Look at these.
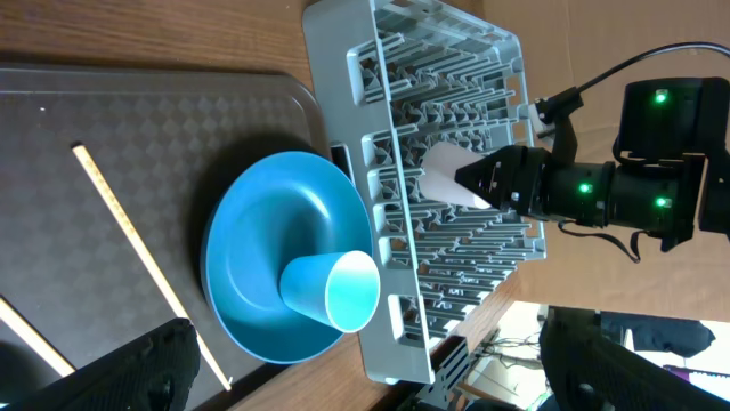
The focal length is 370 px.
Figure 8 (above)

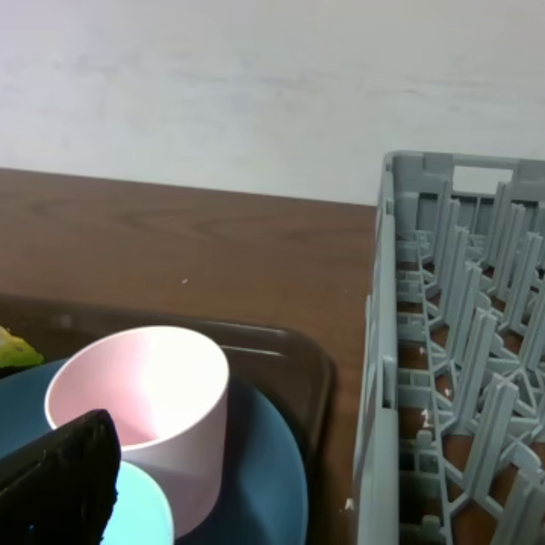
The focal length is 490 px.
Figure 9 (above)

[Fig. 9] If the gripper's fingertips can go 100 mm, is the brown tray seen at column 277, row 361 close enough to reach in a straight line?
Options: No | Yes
No
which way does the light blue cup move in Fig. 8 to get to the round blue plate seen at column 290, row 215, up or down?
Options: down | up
up
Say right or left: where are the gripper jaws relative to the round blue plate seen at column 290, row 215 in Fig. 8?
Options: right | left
right
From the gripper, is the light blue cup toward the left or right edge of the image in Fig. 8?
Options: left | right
left
